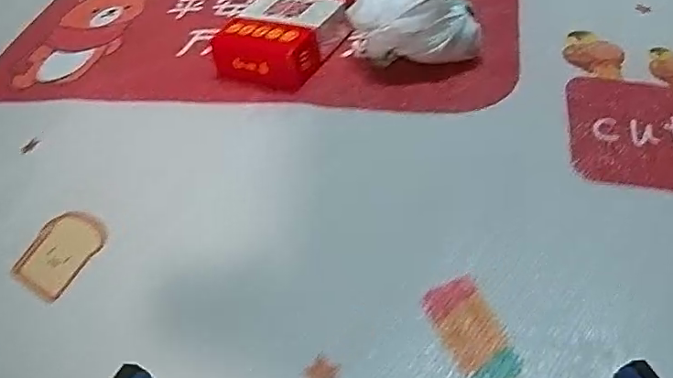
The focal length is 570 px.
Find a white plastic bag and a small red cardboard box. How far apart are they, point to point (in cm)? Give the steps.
White plastic bag: at (413, 17), depth ≈ 26.4 cm
Small red cardboard box: at (281, 38), depth ≈ 27.8 cm
Difference in the image plane ≈ 6.7 cm
Depth difference = 27.8 - 26.4 = 1.4 cm
Total distance = √(difference in the image plane² + depth difference²) = √(6.7² + 1.4²) = 6.8 cm
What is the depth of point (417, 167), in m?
0.246
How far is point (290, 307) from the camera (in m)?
0.205
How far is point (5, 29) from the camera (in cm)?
38.5
